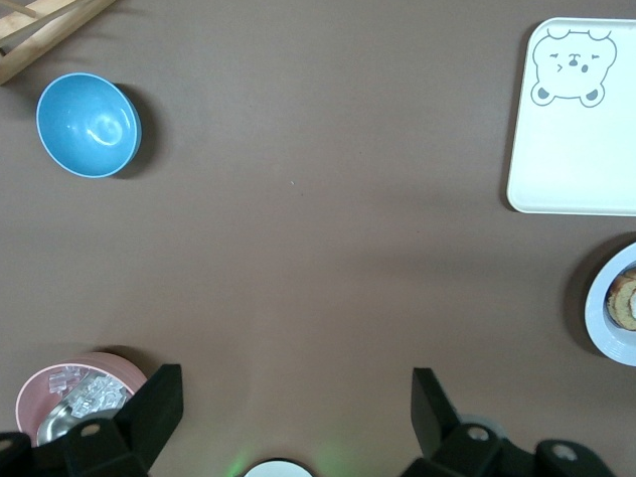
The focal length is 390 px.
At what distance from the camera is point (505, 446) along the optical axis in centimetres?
10.5

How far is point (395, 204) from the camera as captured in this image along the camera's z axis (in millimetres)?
591

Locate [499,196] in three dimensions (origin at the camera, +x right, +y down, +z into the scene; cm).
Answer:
(27.5, -6.3, 58.6)

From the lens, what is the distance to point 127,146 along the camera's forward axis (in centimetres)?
55.8

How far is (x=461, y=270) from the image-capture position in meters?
0.614

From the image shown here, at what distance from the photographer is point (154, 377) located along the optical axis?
0.136m

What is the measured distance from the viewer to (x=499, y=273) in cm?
61.4

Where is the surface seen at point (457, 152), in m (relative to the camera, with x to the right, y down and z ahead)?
(0.205, -0.127, 0.572)

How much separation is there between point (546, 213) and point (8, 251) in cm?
84.2

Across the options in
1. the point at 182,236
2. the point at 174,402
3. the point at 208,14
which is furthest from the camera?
the point at 182,236

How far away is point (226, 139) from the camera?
57.3 cm

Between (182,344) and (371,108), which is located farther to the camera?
(182,344)

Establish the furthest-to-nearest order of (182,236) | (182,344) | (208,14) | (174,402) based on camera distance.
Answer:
(182,344) > (182,236) > (208,14) > (174,402)

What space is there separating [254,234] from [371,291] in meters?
0.206

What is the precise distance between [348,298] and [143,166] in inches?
14.71

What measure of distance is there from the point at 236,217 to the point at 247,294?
4.92 inches

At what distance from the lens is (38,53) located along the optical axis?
541 millimetres

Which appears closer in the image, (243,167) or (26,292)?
(243,167)

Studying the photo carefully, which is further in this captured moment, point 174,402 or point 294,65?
point 294,65

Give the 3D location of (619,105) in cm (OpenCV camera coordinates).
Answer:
(43.0, -19.0, 54.9)

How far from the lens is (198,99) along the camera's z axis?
0.560m

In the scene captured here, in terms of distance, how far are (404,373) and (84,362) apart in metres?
0.506

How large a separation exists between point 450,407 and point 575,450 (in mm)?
34
